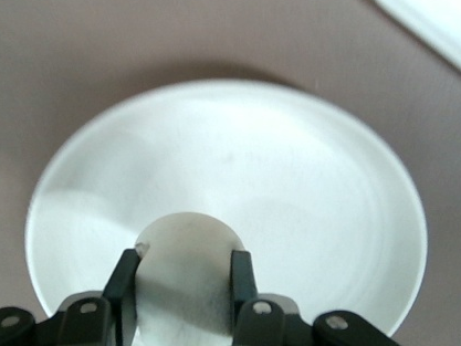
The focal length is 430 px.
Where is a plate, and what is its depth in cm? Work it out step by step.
Pixel: (321, 201)
Endpoints: (34, 191), (423, 213)
Span in pixels = √((423 - 34)² + (213 - 191)²) = 390 px
Real span ≈ 18.3 cm
Distance = focal length × real span / span in pixels = 430 × 18.3 / 390 = 20.2 cm
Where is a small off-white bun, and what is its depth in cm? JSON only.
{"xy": [182, 299], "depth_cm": 13.1}
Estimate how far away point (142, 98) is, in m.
0.193
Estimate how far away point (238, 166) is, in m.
0.212
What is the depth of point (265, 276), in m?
0.239
